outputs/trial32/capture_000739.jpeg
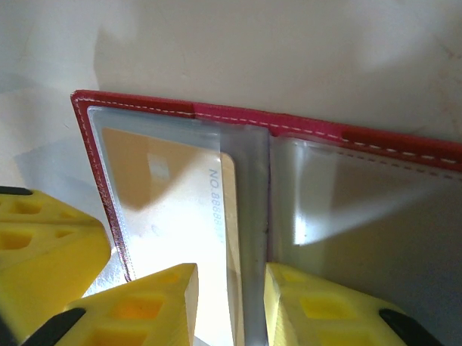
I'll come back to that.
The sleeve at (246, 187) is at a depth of 7.6 centimetres.
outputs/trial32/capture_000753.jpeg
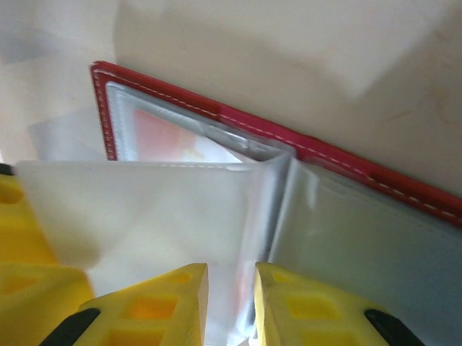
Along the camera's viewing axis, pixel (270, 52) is 6.9 centimetres out.
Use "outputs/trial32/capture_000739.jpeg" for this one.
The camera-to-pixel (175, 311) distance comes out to 6.3 centimetres.
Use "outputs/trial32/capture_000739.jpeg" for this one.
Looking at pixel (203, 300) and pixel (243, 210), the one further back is pixel (203, 300).
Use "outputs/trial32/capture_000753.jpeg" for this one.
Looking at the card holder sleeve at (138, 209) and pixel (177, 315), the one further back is the card holder sleeve at (138, 209).
